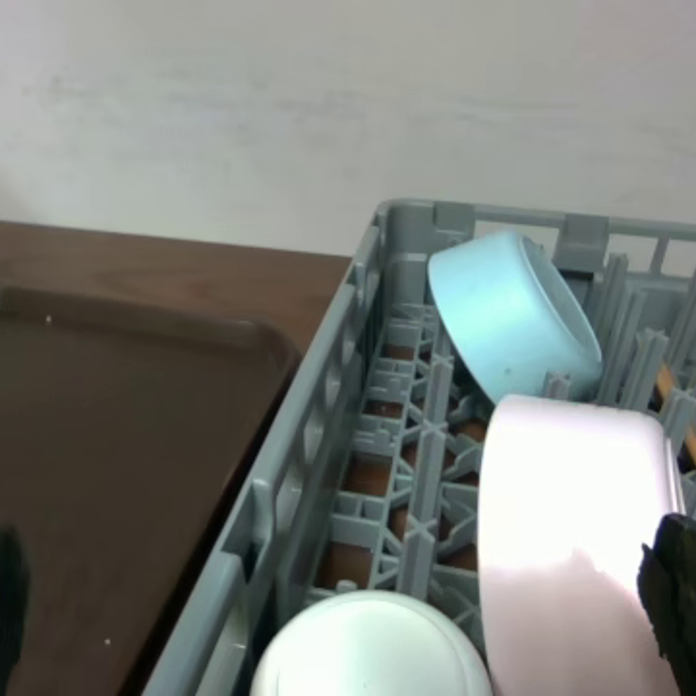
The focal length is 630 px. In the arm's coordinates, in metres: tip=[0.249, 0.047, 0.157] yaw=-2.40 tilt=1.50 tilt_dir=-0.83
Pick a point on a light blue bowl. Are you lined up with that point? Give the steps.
Light blue bowl: at (509, 308)
Going straight down, the gripper lands: below the picture
Error right in the picture ≈ 0.091 m
Error up in the picture ≈ 0.219 m
Picture right, in the arm's axes = (cos(yaw), sin(yaw)) = (cos(-2.40), sin(-2.40)) = (-0.737, -0.675)
Picture up, in the arm's axes = (-sin(yaw), cos(yaw)) = (0.675, -0.737)
Move = error right · picture right + error up · picture up = 0.091 · (-0.737, -0.675) + 0.219 · (0.675, -0.737) = (0.081, -0.223) m
Target = tip + move = (0.249, 0.047) + (0.081, -0.223) = (0.330, -0.176) m
Length of the move = √(0.081² + (-0.223)²) = 0.237 m
Lined up (within 0.02 m)? 0.237 ≥ 0.02, so no
